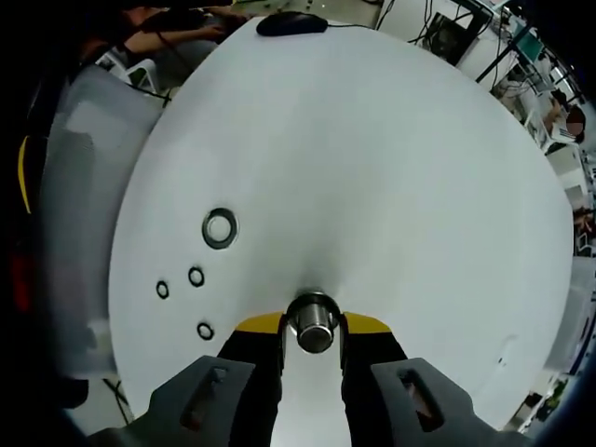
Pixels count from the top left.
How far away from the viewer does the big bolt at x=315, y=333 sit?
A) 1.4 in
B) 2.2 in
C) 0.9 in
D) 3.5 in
D) 3.5 in
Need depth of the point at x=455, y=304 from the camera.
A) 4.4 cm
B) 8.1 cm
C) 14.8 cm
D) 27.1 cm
C) 14.8 cm
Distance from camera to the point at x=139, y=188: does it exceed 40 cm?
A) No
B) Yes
A) No
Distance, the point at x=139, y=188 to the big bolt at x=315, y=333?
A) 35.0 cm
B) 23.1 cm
B) 23.1 cm
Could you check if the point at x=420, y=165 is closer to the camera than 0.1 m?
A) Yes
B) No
B) No
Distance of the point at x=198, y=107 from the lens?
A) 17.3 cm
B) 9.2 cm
A) 17.3 cm
